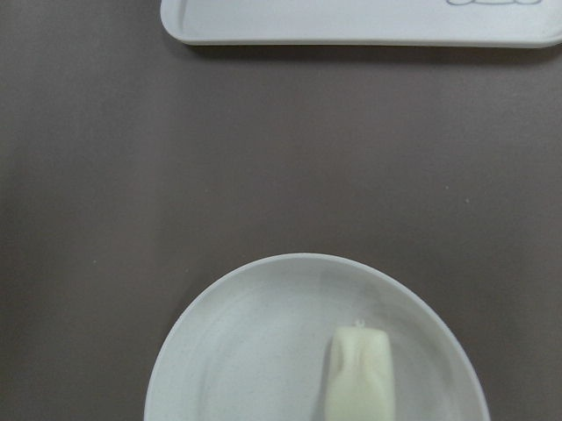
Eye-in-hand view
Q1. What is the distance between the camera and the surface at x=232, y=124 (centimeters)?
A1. It's roughly 30.4cm from the lens.

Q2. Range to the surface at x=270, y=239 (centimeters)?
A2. Around 27.9cm.

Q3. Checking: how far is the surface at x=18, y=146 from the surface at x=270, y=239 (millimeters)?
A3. Roughly 245mm.

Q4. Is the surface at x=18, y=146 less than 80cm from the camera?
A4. yes

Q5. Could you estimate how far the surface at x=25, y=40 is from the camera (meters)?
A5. 0.375m or so.

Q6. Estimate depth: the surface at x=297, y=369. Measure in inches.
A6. I'd estimate 9.9in.

